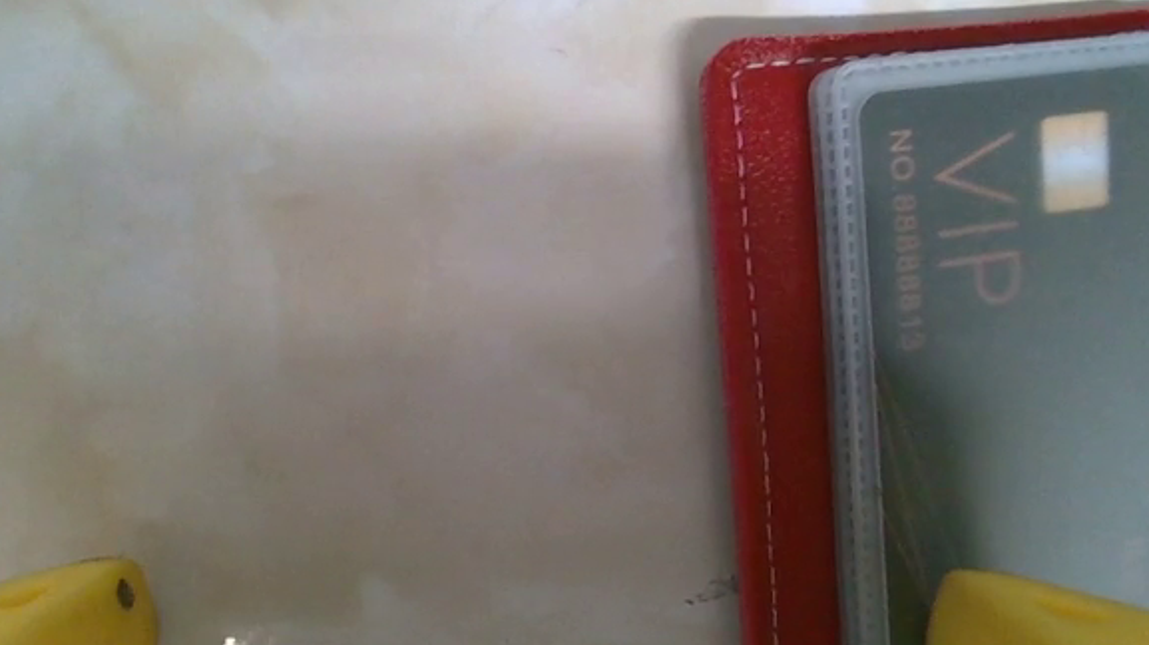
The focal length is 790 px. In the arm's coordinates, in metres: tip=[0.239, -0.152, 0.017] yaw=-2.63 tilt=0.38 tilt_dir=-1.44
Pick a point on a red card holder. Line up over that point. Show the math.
Red card holder: pixel (757, 78)
Where the gripper would land: (533, 581)
Gap right in the image ≈ 0.024 m
Gap up in the image ≈ 0.062 m
Image right, in the arm's axes = (cos(yaw), sin(yaw)) = (cos(-2.63), sin(-2.63)) = (-0.872, -0.490)
Image up, in the arm's axes = (-sin(yaw), cos(yaw)) = (0.490, -0.872)
Move = gap right * image right + gap up * image up = 0.024 * (-0.872, -0.490) + 0.062 * (0.490, -0.872) = (0.009, -0.066) m
New position = tip + move = (0.239, -0.152) + (0.009, -0.066) = (0.248, -0.218) m
Length of the move = sqrt(0.009^2 + (-0.066)^2) = 0.067 m
Already lined up (within 0.02 m)? 0.067 >= 0.02, so no
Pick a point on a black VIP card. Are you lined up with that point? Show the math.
Black VIP card: pixel (1022, 204)
Where the gripper would land: (533, 581)
Gap right in the image ≈ 0.056 m
Gap up in the image ≈ 0.048 m
Image right, in the arm's axes = (cos(yaw), sin(yaw)) = (cos(-2.63), sin(-2.63)) = (-0.872, -0.490)
Image up, in the arm's axes = (-sin(yaw), cos(yaw)) = (0.490, -0.872)
Move = gap right * image right + gap up * image up = 0.056 * (-0.872, -0.490) + 0.048 * (0.490, -0.872) = (-0.025, -0.069) m
New position = tip + move = (0.239, -0.152) + (-0.025, -0.069) = (0.214, -0.221) m
Length of the move = sqrt((-0.025)^2 + (-0.069)^2) = 0.073 m
Lined up (within 0.02 m)? 0.073 >= 0.02, so no
